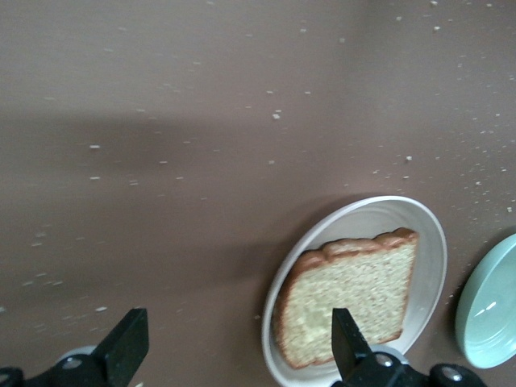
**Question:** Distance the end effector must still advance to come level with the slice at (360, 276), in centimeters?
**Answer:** roughly 11.2 cm

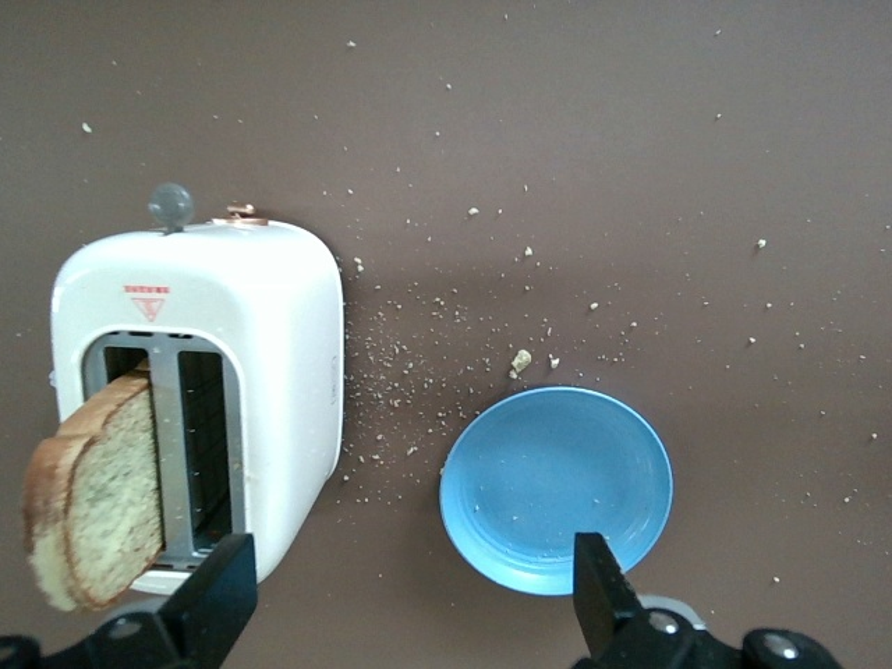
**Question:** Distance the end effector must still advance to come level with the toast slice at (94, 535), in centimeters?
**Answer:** roughly 9.6 cm

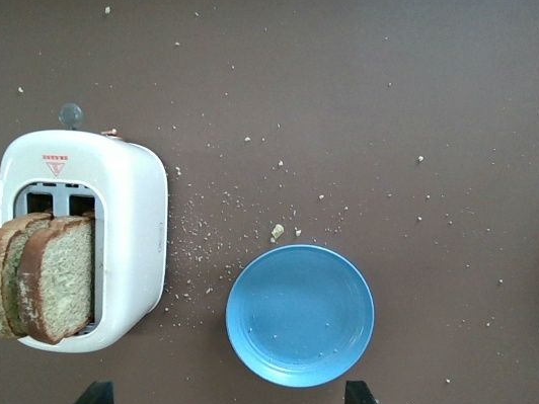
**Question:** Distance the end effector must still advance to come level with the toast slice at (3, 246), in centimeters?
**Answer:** roughly 15.2 cm

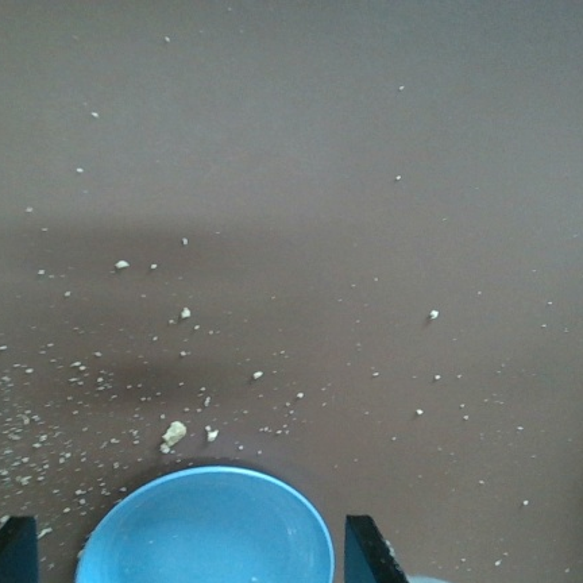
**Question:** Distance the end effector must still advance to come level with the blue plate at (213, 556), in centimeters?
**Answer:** roughly 23.7 cm

